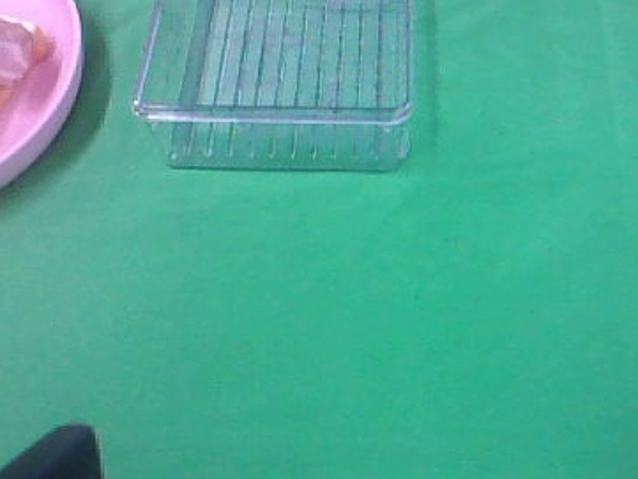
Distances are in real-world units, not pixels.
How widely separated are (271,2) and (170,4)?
6.7 cm

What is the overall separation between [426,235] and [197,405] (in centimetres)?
13.3

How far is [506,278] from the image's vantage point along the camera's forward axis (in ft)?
1.33

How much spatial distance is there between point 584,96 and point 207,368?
24.4cm

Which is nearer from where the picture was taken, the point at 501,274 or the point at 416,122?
the point at 501,274

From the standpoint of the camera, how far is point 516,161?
443 millimetres

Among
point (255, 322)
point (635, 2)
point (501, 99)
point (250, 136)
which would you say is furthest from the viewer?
point (635, 2)

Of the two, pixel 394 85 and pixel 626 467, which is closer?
pixel 626 467

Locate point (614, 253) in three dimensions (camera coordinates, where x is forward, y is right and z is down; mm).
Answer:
(409, 139, 7)

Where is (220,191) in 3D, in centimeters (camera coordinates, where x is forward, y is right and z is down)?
(44.3, -4.9, -2.4)

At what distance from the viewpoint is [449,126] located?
459 mm

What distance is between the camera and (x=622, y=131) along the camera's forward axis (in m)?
0.45

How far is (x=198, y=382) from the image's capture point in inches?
15.12

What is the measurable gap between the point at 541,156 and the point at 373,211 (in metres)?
0.09

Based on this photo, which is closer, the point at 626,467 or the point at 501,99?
the point at 626,467

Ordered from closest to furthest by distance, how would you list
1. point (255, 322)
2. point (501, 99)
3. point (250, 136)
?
point (255, 322)
point (250, 136)
point (501, 99)

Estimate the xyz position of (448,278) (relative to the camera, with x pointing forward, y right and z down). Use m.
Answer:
(0.406, 0.060, 0.018)

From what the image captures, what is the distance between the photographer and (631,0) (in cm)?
50.4

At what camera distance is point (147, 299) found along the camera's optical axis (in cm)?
41.0

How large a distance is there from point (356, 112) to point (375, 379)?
4.99 inches

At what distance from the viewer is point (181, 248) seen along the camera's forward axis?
42.4 cm

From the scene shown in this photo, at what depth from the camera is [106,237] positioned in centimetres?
43.0

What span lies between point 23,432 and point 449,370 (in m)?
0.18
